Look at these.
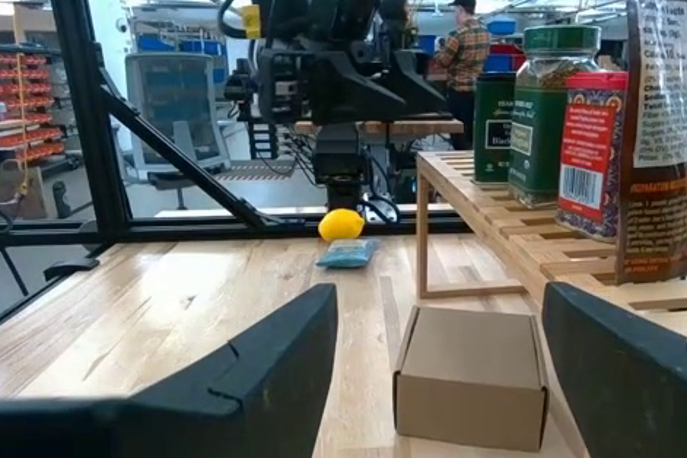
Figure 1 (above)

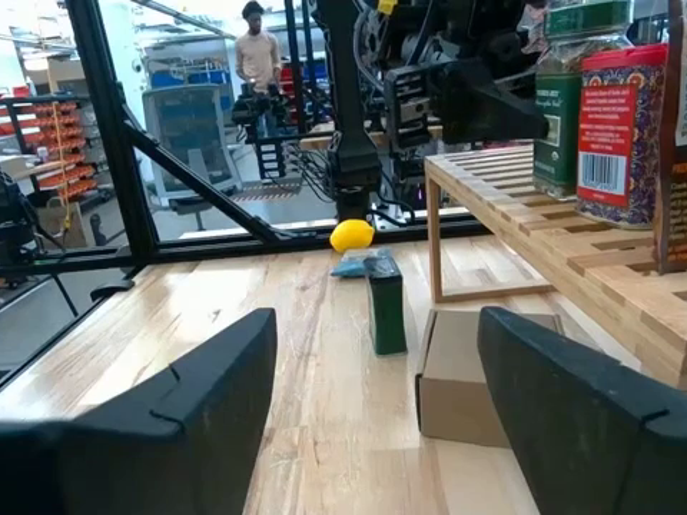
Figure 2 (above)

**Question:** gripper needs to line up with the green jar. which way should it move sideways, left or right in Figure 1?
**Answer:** Right

